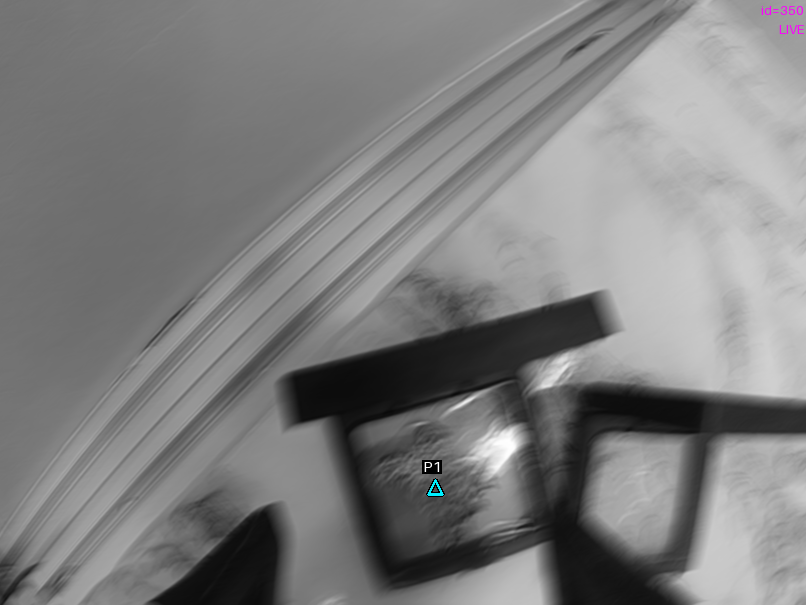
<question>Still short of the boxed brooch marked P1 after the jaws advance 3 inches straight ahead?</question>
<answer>no</answer>
